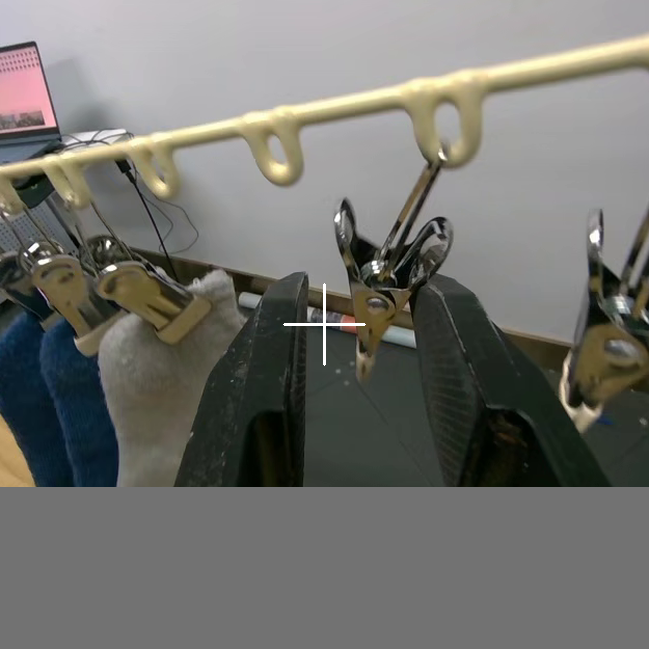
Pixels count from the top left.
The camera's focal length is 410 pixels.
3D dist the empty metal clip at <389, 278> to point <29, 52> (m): 1.184
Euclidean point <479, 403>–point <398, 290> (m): 0.039
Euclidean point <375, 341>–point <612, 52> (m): 0.087
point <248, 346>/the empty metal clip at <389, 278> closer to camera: point <248, 346>
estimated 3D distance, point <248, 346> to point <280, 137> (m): 0.044
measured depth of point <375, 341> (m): 0.120
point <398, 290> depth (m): 0.098
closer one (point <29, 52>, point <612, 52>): point <612, 52>
